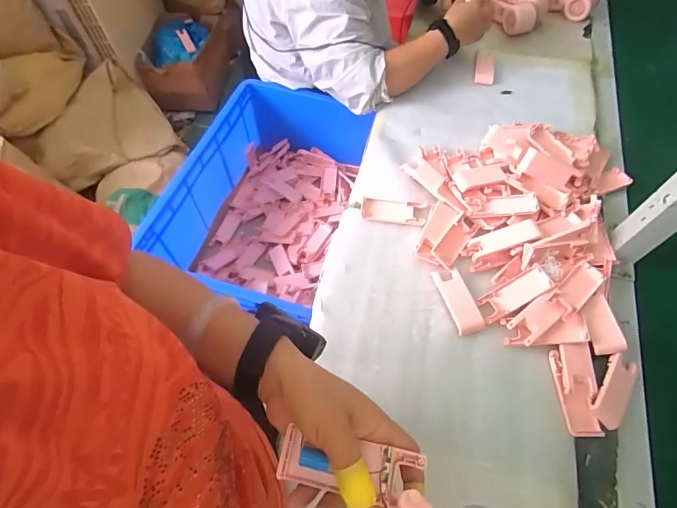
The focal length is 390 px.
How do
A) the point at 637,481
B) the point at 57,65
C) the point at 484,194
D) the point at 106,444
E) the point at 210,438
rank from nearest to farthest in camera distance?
the point at 106,444, the point at 210,438, the point at 637,481, the point at 484,194, the point at 57,65

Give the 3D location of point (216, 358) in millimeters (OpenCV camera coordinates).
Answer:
(-99, 85, 320)

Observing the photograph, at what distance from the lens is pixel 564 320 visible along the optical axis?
531mm

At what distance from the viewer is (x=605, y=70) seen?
87.1cm

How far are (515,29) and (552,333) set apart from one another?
0.714 metres

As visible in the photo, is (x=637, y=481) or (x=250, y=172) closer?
(x=637, y=481)

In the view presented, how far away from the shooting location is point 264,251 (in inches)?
36.47

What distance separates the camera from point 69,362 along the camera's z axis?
188mm

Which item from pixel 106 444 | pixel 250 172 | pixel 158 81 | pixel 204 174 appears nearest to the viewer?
pixel 106 444

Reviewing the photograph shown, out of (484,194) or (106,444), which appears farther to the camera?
(484,194)

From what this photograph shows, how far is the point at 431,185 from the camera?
0.658m

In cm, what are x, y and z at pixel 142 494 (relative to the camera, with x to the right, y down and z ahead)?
(-10.4, 12.8, 20.9)

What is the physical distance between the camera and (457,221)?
628 mm

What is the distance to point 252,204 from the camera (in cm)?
98.9

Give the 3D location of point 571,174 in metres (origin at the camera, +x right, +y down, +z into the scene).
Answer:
(0.381, -0.129, 0.641)

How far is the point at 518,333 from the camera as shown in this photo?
0.546m

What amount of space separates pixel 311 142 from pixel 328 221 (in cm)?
23.3

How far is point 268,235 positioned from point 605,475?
73.7 centimetres

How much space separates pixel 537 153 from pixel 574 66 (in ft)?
1.216

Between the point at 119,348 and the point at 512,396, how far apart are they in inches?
18.88

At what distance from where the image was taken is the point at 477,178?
647 millimetres

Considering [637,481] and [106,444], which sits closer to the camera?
[106,444]

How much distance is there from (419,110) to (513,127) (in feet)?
0.583
